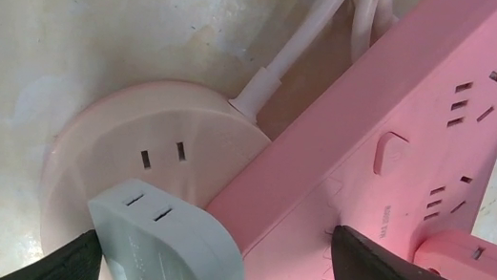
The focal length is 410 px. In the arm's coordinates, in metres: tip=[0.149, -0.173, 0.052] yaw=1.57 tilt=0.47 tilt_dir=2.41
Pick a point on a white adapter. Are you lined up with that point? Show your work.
White adapter: at (171, 251)
Spot straight below the gripper: (218, 236)
Error right in the picture ≈ -0.023 m
Error up in the picture ≈ 0.023 m, ignoring height (the point only appears below the landing spot because of the viewpoint)
Picture right, in the arm's axes = (cos(yaw), sin(yaw)) = (cos(1.57), sin(1.57)) = (0.001, 1.000)
Picture up, in the arm's axes = (-sin(yaw), cos(yaw)) = (-1.000, 0.001)
Move = error right * picture right + error up * picture up = -0.023 * (0.001, 1.000) + 0.023 * (-1.000, 0.001) = (-0.023, -0.023) m
Target = tip + move = (0.149, -0.173) + (-0.023, -0.023) = (0.126, -0.196) m
Distance to move = sqrt((-0.023)^2 + (-0.023)^2) = 0.033 m
Lined up (within 0.02 m)? 0.033 >= 0.02, so no
